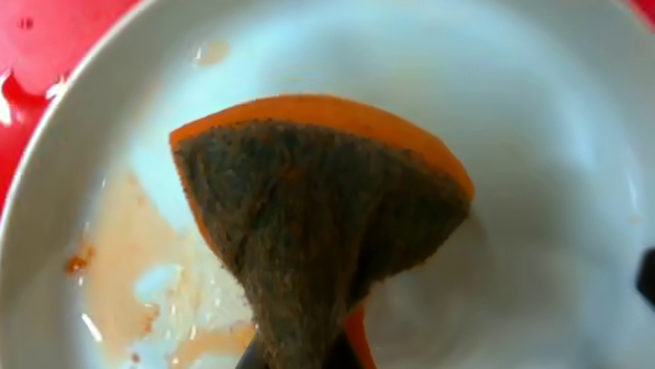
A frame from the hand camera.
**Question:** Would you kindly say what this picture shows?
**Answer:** It shows a dark, rough-textured piece with an orange edge, pinched at the bottom of the view over a stained white plate.

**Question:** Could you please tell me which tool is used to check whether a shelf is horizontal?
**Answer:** A spirit level.

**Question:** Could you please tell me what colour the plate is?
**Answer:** The plate is white.

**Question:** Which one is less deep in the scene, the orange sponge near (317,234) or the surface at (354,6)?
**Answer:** orange sponge near (317,234)

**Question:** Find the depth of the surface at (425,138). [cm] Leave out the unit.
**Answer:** 13.2

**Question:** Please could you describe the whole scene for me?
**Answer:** A soft-looking, fan-shaped piece with a dark, fuzzy face and an orange edge is held over a white plate. The plate has brownish-orange, wet-looking stains on its left side. A bright red surface shows around the plate at the upper corners.

